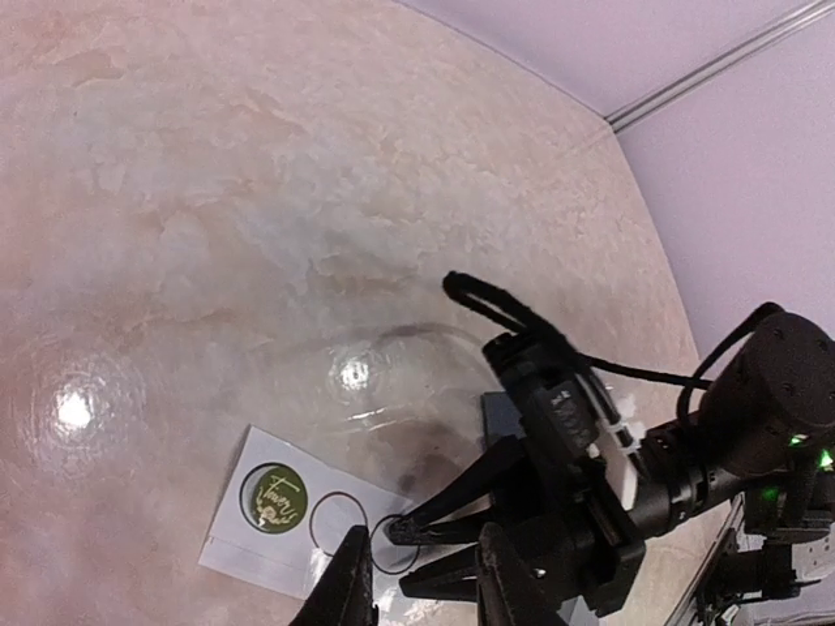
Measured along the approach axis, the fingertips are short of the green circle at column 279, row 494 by 0.074 m.
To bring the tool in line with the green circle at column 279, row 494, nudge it left.
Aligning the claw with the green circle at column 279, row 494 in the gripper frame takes 0.063 m left and 0.070 m down.
